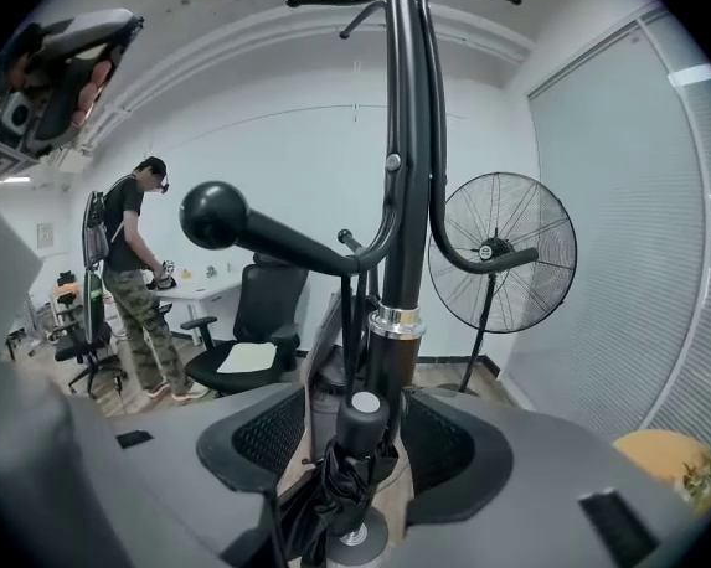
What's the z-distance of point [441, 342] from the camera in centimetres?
~148 cm
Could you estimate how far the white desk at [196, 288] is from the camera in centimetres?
~108 cm
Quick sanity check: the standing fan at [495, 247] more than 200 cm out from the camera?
no
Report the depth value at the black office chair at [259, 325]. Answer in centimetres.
~117 cm
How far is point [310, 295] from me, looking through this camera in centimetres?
~145 cm
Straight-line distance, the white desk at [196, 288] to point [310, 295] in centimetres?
~86 cm
